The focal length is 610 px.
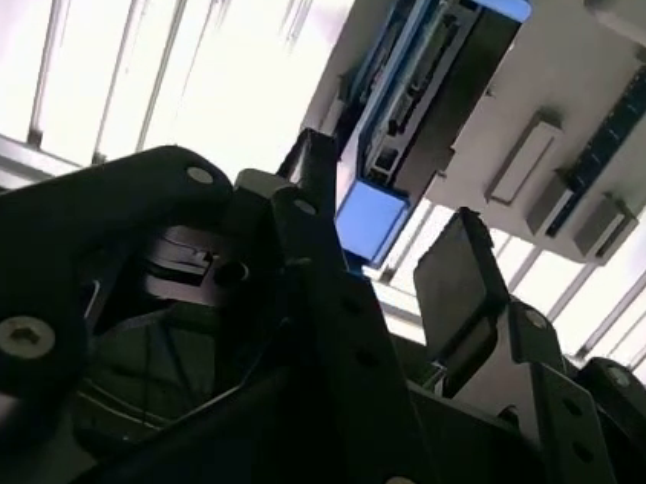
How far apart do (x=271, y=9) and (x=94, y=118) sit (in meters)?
0.127

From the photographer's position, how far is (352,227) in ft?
0.691

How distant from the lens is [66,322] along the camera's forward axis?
0.227 ft

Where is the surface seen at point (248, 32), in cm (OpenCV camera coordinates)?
(-4.1, -11.5, 33.5)

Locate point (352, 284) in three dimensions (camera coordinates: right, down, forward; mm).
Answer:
(5, 7, 94)

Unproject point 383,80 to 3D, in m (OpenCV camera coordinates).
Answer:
(0.023, -0.062, 0.233)

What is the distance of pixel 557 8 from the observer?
0.309 metres

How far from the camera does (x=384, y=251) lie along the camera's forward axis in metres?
0.214

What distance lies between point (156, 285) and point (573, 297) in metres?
0.371

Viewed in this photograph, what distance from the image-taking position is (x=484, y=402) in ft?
0.347

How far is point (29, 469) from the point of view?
6.3 cm

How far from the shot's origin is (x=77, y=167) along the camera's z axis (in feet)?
1.268

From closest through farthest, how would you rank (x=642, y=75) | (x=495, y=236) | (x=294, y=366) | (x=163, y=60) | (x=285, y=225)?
(x=294, y=366), (x=285, y=225), (x=642, y=75), (x=163, y=60), (x=495, y=236)

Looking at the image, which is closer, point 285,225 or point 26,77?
point 285,225

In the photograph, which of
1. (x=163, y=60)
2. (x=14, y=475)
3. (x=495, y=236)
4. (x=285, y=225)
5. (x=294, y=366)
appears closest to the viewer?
(x=14, y=475)

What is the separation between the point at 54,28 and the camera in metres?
0.342

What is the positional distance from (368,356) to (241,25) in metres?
0.290

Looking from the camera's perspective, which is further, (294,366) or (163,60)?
(163,60)

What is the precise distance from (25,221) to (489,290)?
0.284 feet

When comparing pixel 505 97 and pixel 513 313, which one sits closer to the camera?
pixel 513 313

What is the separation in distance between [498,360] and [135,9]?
0.300 metres

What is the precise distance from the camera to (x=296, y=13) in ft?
1.076

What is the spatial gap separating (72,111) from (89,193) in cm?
30.6
